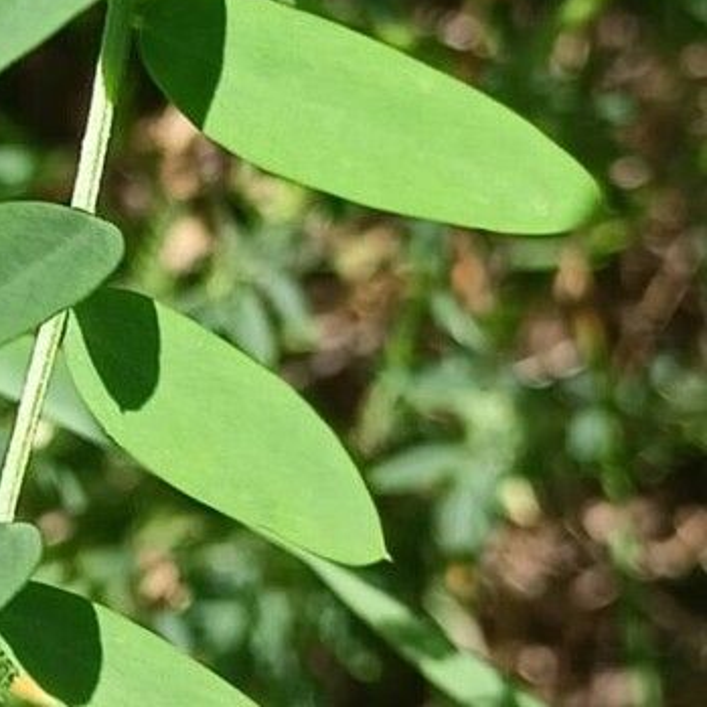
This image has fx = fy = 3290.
- pixel column 296, row 422 depth (from camera): 19.9 cm
- pixel column 466, row 163 vs pixel column 501, row 436 closest: Pixel column 466, row 163
- depth of the oval leaflet at column 355, row 118: 19.8 cm
- pixel column 167, row 37 depth from viewpoint: 20.6 cm
